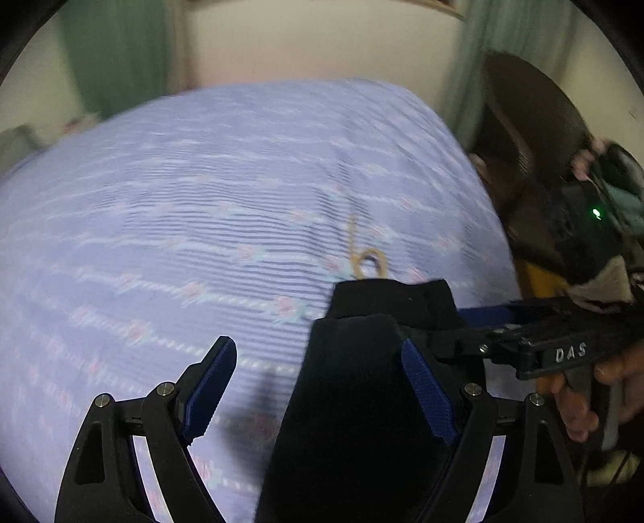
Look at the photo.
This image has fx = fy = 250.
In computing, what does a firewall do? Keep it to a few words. Filters network traffic
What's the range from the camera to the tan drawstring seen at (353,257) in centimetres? 24.2
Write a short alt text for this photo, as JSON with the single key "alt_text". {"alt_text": "Black gripper jaws with blue pads reach toward dark fabric with a tan cord, lying on a lilac flowered bedspread."}
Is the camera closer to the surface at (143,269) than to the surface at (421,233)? yes
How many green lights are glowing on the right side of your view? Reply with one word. One
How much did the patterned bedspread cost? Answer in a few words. Can't tell from the photo.
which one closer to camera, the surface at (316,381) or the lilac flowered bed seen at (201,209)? surface at (316,381)
